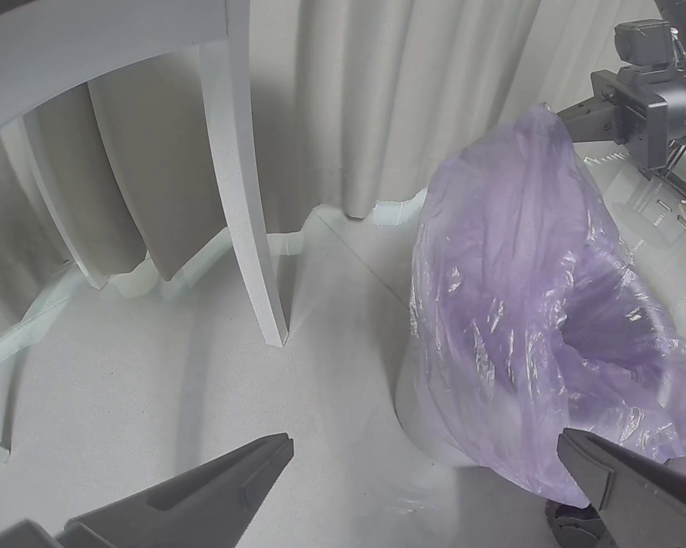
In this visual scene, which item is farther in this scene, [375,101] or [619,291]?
[375,101]

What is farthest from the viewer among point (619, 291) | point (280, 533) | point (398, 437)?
point (398, 437)

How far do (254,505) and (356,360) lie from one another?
1.055 feet

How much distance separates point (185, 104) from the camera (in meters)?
0.371

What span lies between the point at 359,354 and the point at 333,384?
5.6 centimetres

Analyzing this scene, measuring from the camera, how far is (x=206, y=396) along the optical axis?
347 millimetres

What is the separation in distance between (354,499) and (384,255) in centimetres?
41.3

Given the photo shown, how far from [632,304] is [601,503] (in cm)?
22.2

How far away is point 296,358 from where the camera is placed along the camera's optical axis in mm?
390

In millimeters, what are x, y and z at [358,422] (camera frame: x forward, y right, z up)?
(325, 12, -177)

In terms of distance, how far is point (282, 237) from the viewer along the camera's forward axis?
572 mm

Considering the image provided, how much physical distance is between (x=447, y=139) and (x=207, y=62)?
55.7cm

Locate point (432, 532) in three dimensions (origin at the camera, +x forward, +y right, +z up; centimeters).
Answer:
(22.7, 7.8, -27.4)

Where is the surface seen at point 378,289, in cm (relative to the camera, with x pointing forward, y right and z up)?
(49.4, 6.0, -2.6)

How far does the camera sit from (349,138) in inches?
18.40

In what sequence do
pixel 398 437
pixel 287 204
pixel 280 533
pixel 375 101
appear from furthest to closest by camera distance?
pixel 287 204 → pixel 375 101 → pixel 398 437 → pixel 280 533

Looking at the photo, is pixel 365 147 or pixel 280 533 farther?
pixel 365 147

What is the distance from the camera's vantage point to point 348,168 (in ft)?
1.664

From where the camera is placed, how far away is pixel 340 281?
502 millimetres

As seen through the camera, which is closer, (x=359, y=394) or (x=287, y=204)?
(x=359, y=394)

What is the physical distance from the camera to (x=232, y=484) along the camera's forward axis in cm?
6.6

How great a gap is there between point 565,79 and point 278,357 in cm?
100.0

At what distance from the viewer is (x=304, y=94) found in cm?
41.1
